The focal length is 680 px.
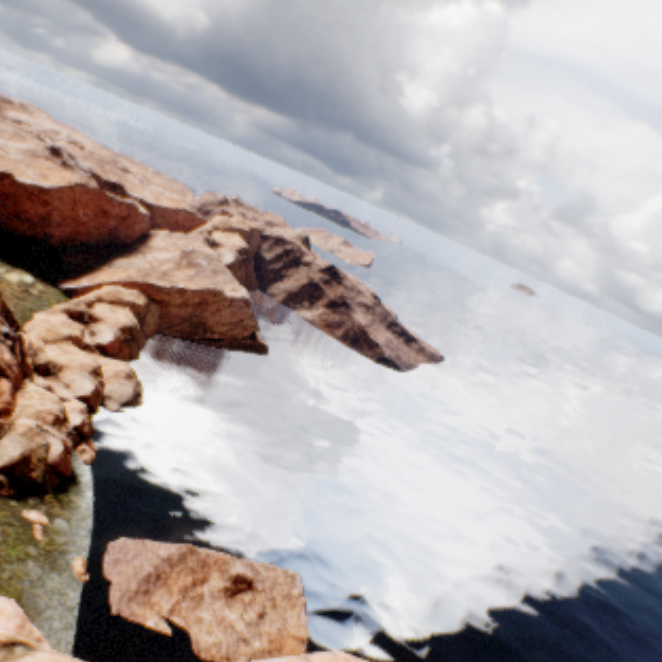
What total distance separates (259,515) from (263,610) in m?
12.4

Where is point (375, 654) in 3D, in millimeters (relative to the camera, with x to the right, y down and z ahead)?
(2796, 21591, 43339)

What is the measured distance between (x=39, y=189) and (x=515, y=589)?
65.5 metres

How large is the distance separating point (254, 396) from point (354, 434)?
12303 mm

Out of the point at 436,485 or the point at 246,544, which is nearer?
the point at 246,544

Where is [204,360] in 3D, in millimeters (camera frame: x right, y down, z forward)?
(-15265, 3926, 78629)

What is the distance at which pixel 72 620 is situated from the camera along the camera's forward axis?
34.5m

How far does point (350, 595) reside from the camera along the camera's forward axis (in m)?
48.2

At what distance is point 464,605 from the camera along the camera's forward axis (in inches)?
2114

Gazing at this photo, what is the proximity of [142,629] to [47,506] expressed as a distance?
1039 cm

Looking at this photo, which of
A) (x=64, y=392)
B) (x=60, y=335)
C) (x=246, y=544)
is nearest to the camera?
(x=246, y=544)

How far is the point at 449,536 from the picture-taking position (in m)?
64.1

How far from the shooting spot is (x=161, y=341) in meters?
78.4

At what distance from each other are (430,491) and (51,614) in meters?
45.8

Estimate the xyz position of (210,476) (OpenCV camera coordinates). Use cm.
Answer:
(-1027, 1248, 5496)

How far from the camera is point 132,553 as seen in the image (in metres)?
40.6

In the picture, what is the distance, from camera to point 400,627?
47.3 metres

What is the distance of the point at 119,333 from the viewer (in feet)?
221

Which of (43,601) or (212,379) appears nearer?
(43,601)

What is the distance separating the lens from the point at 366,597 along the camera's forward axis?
48858 mm

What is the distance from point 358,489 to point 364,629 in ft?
66.2

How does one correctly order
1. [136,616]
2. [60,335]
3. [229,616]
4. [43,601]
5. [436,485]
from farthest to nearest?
[436,485], [60,335], [229,616], [136,616], [43,601]

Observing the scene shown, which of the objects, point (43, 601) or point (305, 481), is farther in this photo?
point (305, 481)
